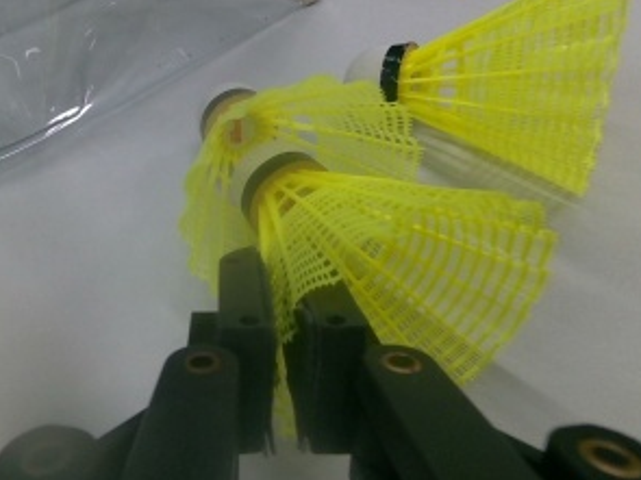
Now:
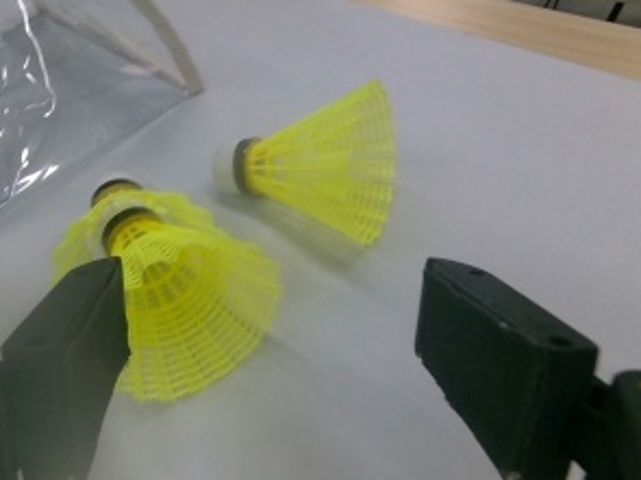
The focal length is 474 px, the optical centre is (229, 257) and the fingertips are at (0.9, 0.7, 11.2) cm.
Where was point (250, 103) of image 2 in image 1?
[382, 15]
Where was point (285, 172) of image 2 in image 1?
[455, 92]
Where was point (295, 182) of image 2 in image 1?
[467, 106]
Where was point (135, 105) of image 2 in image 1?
[236, 15]
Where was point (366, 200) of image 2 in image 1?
[573, 134]
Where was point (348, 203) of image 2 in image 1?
[545, 139]
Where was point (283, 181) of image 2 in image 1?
[451, 103]
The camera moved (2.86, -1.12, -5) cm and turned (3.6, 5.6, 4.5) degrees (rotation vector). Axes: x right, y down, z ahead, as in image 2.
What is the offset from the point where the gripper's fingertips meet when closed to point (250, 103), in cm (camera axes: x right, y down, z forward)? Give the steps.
Match in image 1: (382, 15)
Lens distortion: small
Without the rotation = (382, 15) rotated by (-3.6, -5.6, -4.5) degrees = (312, 48)
Parallax in x = 312 - 250 = 62 px
Pixels from centre = 312 - 229 = 83 px
Depth = (focal length * move right - pixels from centre * move ahead) / parallax = (474 * 2.86 - 83 * (-5)) / 62 = (1355.64 - (-415)) / 62 = 1770.64 / 62 = 28.6 cm
Right of the camera = (x - centre x) * depth / focal length = (250 - 229) * 28.6 / 474 = 1.3 cm
Down from the camera = (y - centre y) * depth / focal length = (103 - 257) * 28.6 / 474 = -9.3 cm
From the fingertips = (right, down, depth) - fingertips = (1.3, -9.3, 28.6) - (0.9, 0.7, 11.2) = (0.4, -10.0, 17.4) cm
Between the fingers? no
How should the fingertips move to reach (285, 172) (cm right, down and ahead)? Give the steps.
Match in image 1: (455, 92)
Lens distortion: small
Without the rotation = (455, 92) rotated by (-3.6, -5.6, -4.5) degrees = (385, 116)
Parallax in x = 385 - 285 = 100 px
Pixels from centre = 385 - 229 = 156 px
Depth = (focal length * move right - pixels from centre * move ahead) / parallax = (474 * 2.86 - 156 * (-5)) / 100 = (1355.64 - (-780)) / 100 = 2135.64 / 100 = 21.4 cm
Right of the camera = (x - centre x) * depth / focal length = (285 - 229) * 21.4 / 474 = 2.5 cm
Down from the camera = (y - centre y) * depth / focal length = (172 - 257) * 21.4 / 474 = -3.8 cm
From the fingertips = (right, down, depth) - fingertips = (2.5, -3.8, 21.4) - (0.9, 0.7, 11.2) = (1.6, -4.5, 10.2) cm
Between the fingers? no
